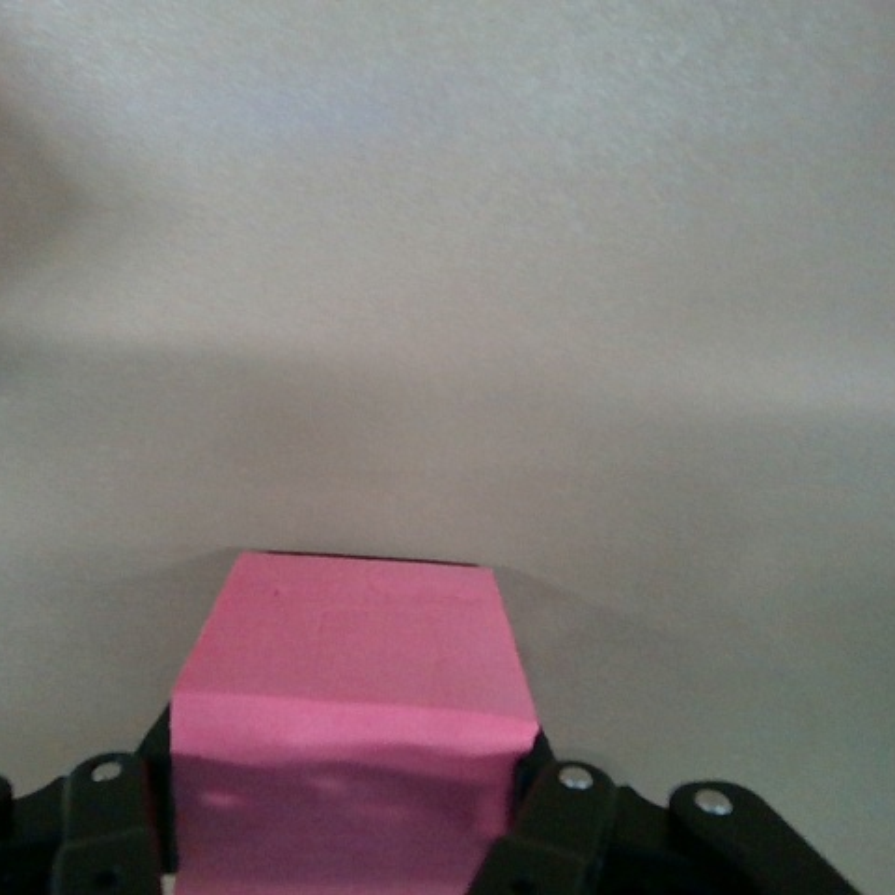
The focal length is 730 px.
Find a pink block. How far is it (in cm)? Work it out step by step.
Position in the image: (355, 722)
Edges: (172, 724), (537, 724)
Apparent span = 537 - 172 = 365 px
Physical span ≈ 5.9 cm
Distance = focal length * physical span / apparent span = 730 * 5.9 / 365 = 11.8 cm
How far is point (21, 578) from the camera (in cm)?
17.9
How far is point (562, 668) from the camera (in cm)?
18.5
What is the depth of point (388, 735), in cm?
11.6
